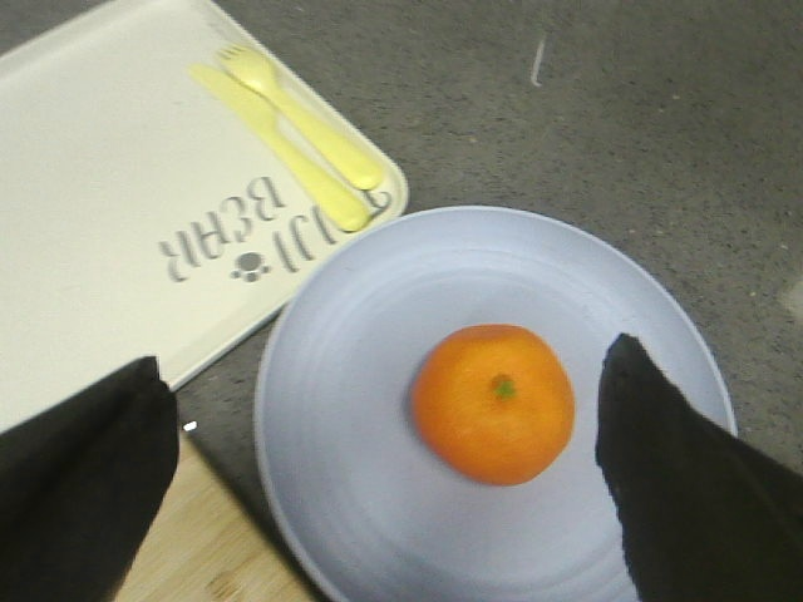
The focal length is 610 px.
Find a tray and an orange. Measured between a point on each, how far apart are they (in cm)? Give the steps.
Tray: at (101, 163), depth ≈ 38.7 cm
Orange: at (493, 403), depth ≈ 25.5 cm
Offset in the image plane ≈ 25.7 cm
Depth offset = 38.7 − 25.5 = 13.2 cm
Straight-line distance = √(offset in the image plane² + depth offset²) = √(25.7² + 13.2²) = 28.9 cm
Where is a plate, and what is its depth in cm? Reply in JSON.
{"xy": [364, 501], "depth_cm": 29.2}
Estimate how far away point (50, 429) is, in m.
0.075
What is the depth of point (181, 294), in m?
0.343
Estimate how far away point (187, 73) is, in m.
0.425
